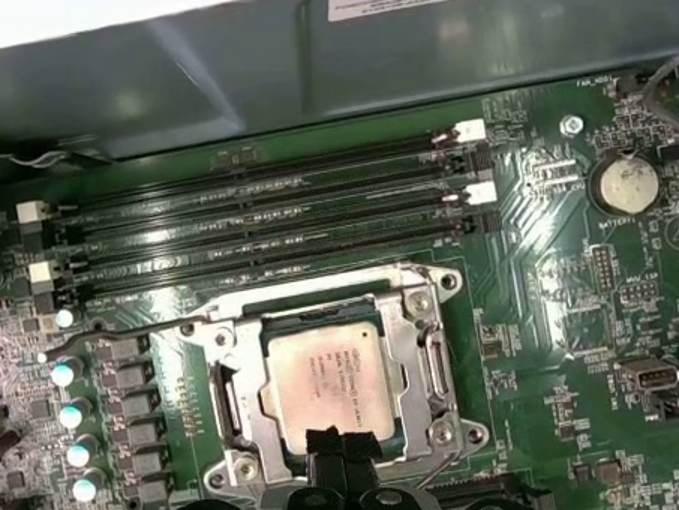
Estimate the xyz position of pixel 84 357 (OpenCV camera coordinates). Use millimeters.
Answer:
(-92, 37, 210)

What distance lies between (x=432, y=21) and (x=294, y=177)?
0.315ft

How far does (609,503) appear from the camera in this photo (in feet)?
0.722

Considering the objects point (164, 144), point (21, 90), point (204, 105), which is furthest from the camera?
point (164, 144)

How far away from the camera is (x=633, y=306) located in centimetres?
21.6

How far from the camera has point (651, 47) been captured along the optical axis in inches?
7.55

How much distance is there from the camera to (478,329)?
0.214 metres

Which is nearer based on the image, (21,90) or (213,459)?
(21,90)

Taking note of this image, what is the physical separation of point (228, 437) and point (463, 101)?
144 mm

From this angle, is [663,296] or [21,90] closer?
[21,90]

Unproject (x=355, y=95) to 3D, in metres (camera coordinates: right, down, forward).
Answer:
(0.005, -0.049, 0.182)

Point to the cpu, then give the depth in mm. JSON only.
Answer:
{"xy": [329, 384], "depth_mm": 206}

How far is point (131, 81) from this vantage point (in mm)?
125

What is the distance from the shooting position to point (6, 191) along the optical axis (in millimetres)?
205

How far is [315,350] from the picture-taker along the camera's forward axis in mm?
205

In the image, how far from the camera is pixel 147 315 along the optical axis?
20.9 cm

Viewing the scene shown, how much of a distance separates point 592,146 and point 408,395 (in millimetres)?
109

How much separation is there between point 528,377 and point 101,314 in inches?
6.07
